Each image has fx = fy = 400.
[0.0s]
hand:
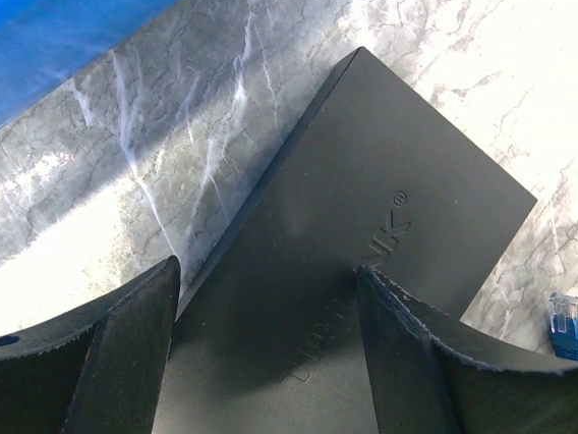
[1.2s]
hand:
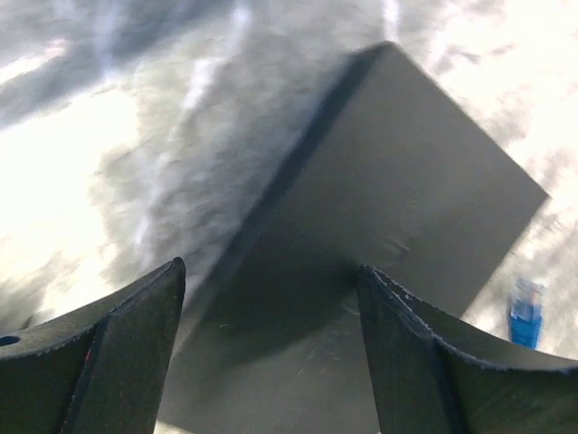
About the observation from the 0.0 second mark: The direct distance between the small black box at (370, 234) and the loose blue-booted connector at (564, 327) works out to 13.1 cm.
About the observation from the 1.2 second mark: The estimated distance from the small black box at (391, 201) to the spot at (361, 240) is 1.8 cm.
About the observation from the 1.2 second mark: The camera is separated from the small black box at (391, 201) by 14.8 cm.
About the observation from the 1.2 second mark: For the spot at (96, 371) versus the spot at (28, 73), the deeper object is the spot at (28, 73).
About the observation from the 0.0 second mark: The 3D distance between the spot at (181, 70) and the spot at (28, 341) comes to 11.2 cm.
